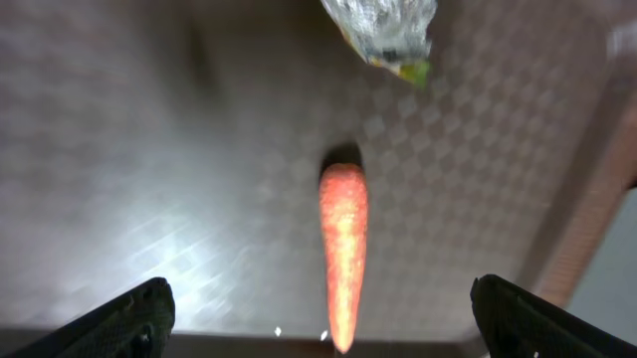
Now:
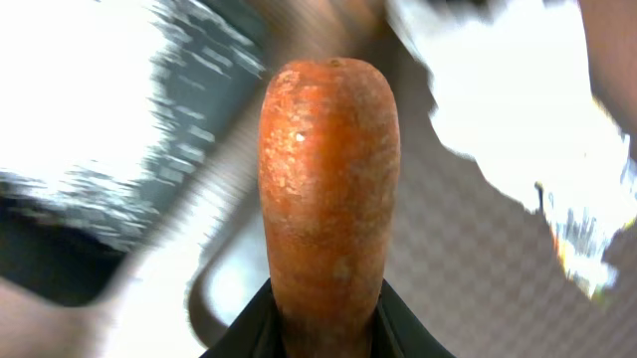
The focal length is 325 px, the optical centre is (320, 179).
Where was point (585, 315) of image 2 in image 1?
[466, 130]
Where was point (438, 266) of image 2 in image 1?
[233, 133]
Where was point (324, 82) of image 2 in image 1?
moved
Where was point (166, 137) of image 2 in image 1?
out of view
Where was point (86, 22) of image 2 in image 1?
out of view
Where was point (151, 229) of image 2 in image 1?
out of view
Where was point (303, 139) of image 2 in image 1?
moved
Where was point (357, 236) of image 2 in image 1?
moved
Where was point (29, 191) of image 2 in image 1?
out of view
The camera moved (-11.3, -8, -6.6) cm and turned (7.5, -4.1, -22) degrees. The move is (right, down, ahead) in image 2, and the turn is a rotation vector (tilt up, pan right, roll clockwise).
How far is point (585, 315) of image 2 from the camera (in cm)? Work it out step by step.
In image 1: (466, 130)
Lens distortion: small
Corrected for the turn = (466, 130) rotated by (-7.5, 4.1, 22) degrees = (494, 236)
Disparity in x = 494 - 585 = -91 px
Pixels from centre = 494 - 320 = 174 px
Depth = (focal length * move right - pixels from centre * move ahead) / disparity = (325 * (-11.3) - 174 * (-6.6)) / (-91) = (-3672.5 - (-1148.4)) / (-91) = -2524.1 / (-91) = 27.7 cm
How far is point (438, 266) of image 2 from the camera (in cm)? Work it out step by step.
In image 1: (233, 133)
Lens distortion: small
Corrected for the turn = (233, 133) rotated by (-7.5, 4.1, 22) degrees = (273, 151)
Disparity in x = 273 - 438 = -165 px
Pixels from centre = 273 - 320 = -47 px
Depth = (focal length * move right - pixels from centre * move ahead) / disparity = (325 * (-11.3) - (-47) * (-6.6)) / (-165) = (-3672.5 - 310.2) / (-165) = -3982.7 / (-165) = 24.1 cm
